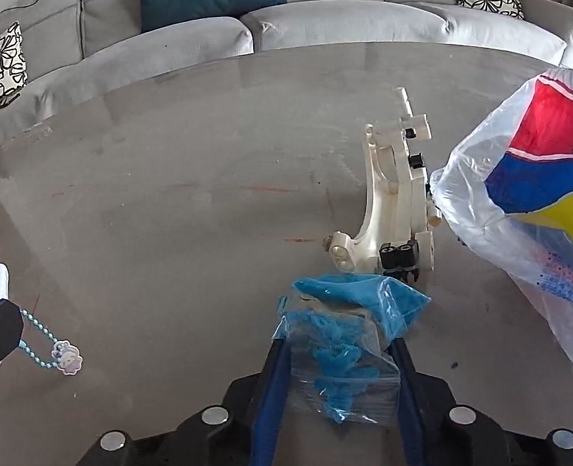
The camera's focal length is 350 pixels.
Can you estimate how far the crumpled blue wrapper @ <346, 331> is from the surface at <139, 279>? Give it in centimetres. Round it. Answer in JSON.
Answer: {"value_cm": 12}
For this image, determine the depth of the crumpled blue wrapper @ <346, 331>. Give it in centimetres. Round it. Answer in JSON.
Answer: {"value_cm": 11}
depth of the small charm @ <66, 362>
Give it in centimetres. Round it. Answer in JSON.
Answer: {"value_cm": 14}
Could you estimate how far the surface at <230, 260> is from the camera? Give it in centimetres. Round it. Answer in JSON.
Answer: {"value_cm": 18}
So how far away from us is the surface at <185, 27> in this picture? Give it in centimetres. Round it. Answer in JSON.
Answer: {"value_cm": 105}
how far away is the surface at <446, 271> from the camera in this shot
Give it in centimetres. Round it. Answer in JSON.
Answer: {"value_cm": 16}
Camera distance of the surface at <185, 173>? Give it in centimetres. Round it. Answer in JSON.
Answer: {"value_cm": 25}
What is the distance between the surface at <446, 271> and the small charm @ <66, 362>, measured point to point? Give it in centimetres. Round it. Answer in JSON.
Answer: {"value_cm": 19}
